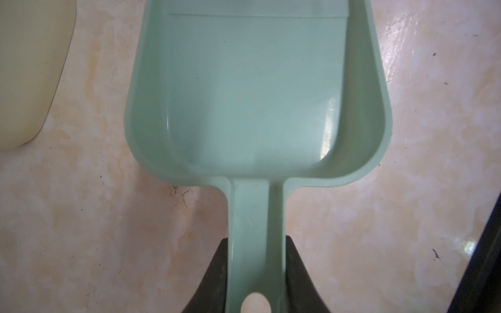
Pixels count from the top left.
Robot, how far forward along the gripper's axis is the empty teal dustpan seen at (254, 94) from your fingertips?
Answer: 6.4cm.
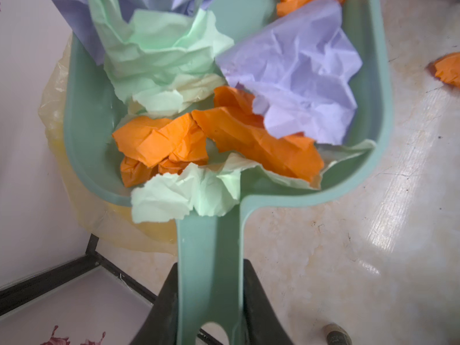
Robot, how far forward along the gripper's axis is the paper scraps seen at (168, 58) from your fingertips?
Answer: 4.1cm.
